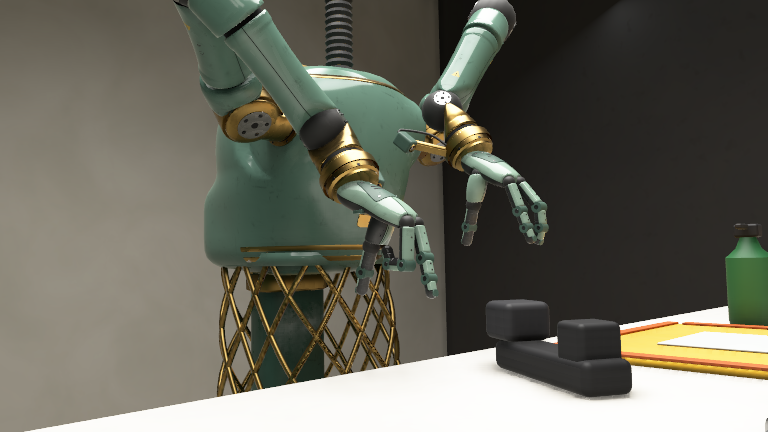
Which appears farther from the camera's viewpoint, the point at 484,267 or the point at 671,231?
the point at 484,267

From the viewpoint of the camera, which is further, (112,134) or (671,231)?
(671,231)

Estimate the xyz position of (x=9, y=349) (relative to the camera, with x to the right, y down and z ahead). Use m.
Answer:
(-1.216, 0.434, 2.093)

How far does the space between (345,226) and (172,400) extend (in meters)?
1.842

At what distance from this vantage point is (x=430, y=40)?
3642 mm

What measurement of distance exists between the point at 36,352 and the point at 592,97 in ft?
8.200

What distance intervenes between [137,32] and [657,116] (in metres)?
2.156

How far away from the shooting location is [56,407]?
2.179 m

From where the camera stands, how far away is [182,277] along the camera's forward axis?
252.2 cm

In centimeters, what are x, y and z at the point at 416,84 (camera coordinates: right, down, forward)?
(17.8, -72.2, 353.7)

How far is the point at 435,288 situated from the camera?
0.620 meters

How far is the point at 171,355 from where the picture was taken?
2.471 metres

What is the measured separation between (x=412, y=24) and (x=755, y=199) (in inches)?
76.06

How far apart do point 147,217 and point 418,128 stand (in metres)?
1.710

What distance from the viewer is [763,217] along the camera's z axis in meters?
2.463

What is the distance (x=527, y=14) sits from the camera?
3.267 m

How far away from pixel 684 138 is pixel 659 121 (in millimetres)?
134

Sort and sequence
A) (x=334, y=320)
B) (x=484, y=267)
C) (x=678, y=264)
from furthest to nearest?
(x=484, y=267), (x=334, y=320), (x=678, y=264)

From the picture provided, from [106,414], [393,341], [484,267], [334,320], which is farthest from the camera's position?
[484,267]

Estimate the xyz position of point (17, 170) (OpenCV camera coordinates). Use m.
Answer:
(-1.218, -0.151, 2.142)

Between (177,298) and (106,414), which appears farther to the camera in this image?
(177,298)

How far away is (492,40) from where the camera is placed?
918 millimetres

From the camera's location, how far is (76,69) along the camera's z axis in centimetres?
229.4
